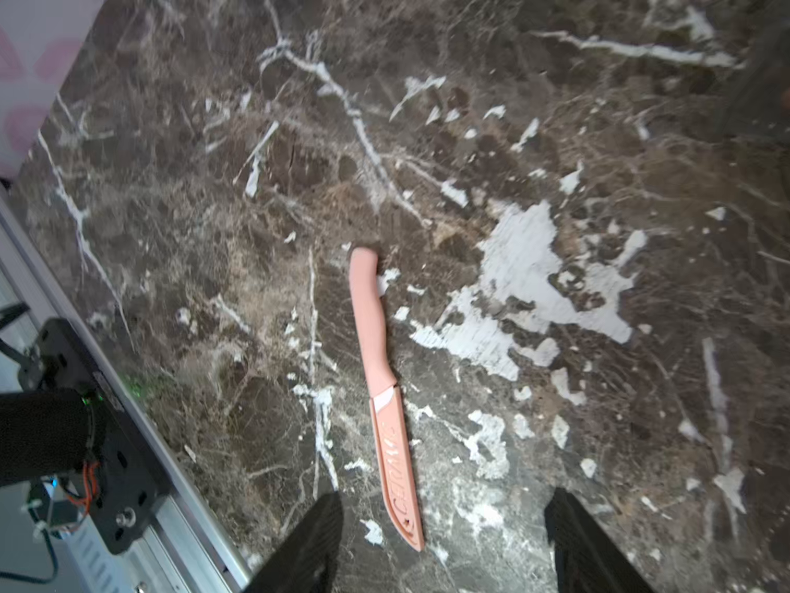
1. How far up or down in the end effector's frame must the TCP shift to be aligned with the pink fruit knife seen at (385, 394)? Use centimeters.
4.8cm down
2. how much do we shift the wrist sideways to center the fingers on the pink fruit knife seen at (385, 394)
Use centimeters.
3.6cm to the left
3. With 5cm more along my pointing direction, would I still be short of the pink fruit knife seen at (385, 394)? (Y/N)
Y
